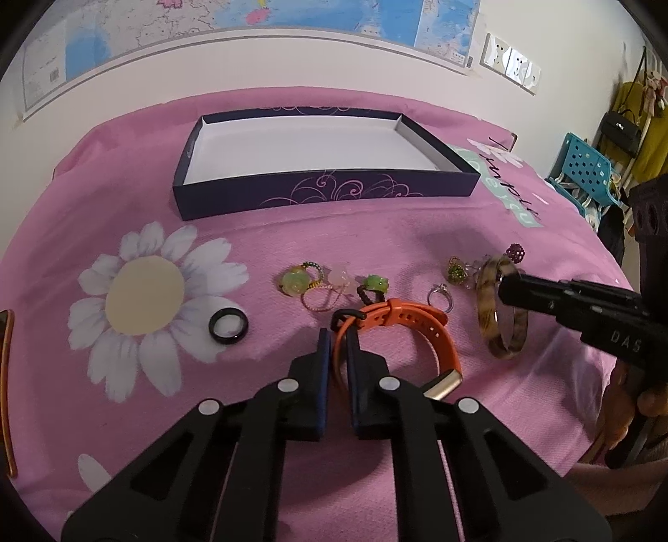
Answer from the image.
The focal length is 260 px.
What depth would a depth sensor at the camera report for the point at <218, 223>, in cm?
17.7 cm
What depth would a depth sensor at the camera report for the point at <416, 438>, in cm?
5.4 cm
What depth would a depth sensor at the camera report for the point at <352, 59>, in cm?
33.1 cm
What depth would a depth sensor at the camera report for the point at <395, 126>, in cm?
35.7 cm
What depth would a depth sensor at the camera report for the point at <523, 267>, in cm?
19.6 cm
